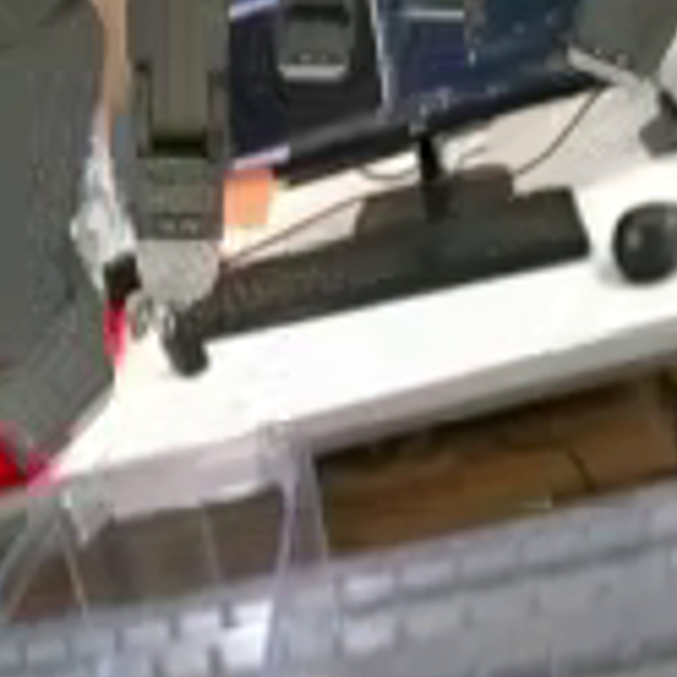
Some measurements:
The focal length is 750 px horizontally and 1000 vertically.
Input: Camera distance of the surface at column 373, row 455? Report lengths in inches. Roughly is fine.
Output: 81 in.
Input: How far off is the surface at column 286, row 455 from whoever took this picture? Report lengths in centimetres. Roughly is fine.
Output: 28 cm.
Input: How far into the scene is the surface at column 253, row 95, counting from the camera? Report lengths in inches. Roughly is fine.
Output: 37 in.
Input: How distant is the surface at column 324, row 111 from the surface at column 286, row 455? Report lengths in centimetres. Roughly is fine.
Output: 70 cm.
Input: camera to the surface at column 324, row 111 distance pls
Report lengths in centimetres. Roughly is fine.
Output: 93 cm.
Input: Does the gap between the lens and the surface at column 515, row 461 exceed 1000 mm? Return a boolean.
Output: True
